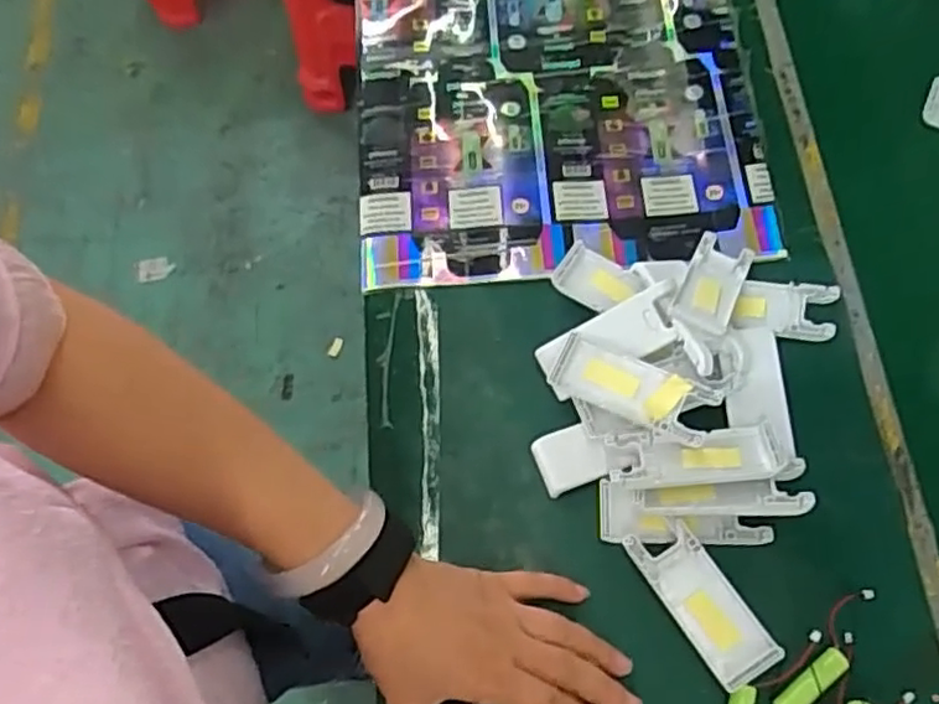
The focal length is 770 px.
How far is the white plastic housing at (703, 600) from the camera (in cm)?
46.7
